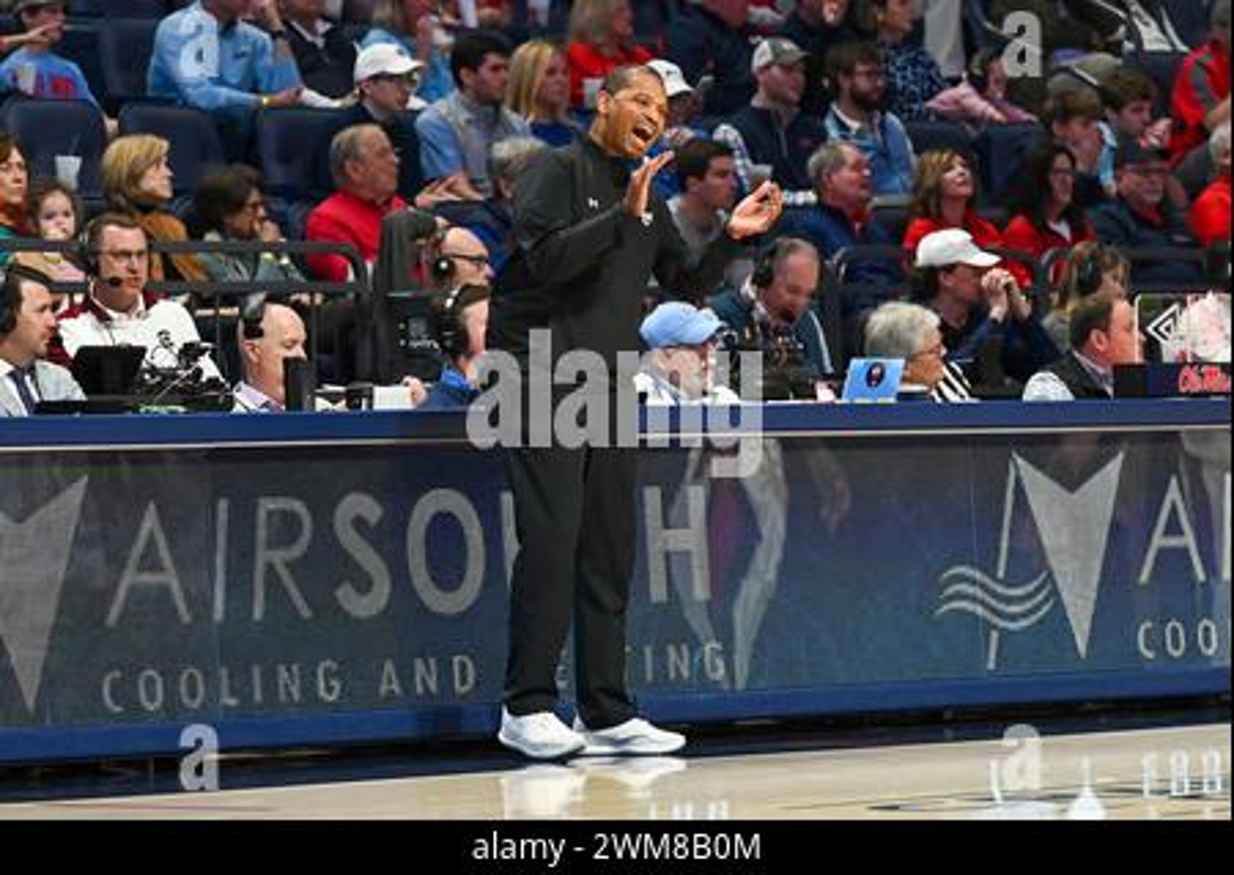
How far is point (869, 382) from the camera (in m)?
12.312
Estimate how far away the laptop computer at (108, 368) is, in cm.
1139.8
